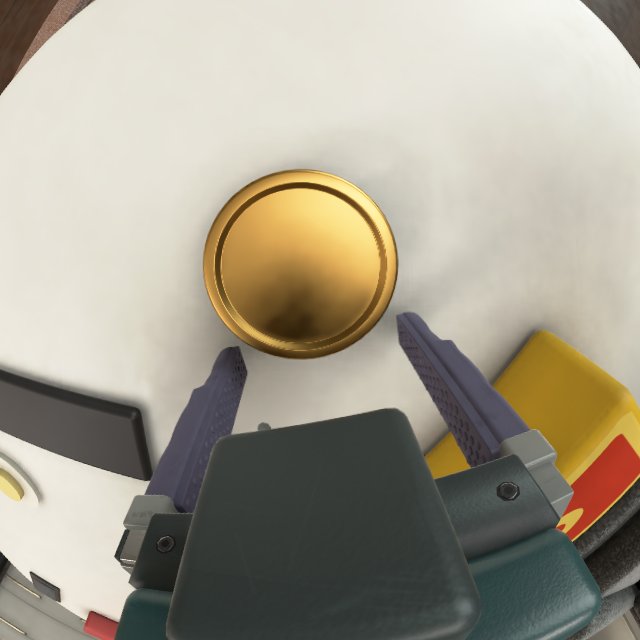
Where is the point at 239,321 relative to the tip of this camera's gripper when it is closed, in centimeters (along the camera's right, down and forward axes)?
(-3.1, -1.2, -4.1)

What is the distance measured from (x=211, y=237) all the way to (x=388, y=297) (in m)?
0.07

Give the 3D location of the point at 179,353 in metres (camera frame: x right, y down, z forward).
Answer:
(-0.081, 0.019, 0.179)

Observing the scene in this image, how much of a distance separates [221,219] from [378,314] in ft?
0.23

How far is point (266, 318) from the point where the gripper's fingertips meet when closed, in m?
0.05

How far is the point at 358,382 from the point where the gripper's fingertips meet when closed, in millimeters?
40

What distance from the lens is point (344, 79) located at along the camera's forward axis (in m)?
0.13

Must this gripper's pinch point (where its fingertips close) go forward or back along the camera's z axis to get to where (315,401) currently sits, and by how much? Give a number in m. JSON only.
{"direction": "forward", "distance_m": 0.027}

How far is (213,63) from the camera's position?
12.4 cm

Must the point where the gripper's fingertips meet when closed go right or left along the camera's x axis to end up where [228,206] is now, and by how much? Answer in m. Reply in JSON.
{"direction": "left", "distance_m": 0.033}

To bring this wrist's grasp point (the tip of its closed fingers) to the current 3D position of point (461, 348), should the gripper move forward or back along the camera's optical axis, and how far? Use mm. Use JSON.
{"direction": "forward", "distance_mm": 19}

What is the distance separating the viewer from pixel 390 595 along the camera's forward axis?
2.2 centimetres

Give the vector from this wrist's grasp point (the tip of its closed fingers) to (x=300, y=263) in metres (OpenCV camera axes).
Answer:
(-0.007, -0.034, -0.047)

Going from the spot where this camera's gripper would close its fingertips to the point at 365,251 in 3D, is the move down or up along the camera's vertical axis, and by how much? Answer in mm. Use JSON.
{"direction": "up", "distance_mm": 38}

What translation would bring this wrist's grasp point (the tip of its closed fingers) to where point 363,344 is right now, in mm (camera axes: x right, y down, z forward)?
(24, 1, 14)

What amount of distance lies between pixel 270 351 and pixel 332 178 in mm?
70

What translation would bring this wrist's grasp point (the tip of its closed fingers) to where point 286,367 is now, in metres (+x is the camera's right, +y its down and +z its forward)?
(-0.019, 0.014, 0.017)

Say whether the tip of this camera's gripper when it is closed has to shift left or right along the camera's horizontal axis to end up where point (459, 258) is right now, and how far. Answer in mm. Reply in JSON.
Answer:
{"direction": "right", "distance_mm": 76}

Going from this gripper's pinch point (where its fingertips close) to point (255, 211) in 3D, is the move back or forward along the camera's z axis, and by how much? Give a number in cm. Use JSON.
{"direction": "back", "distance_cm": 5.5}

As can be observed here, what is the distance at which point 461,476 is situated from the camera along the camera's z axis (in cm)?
5.6
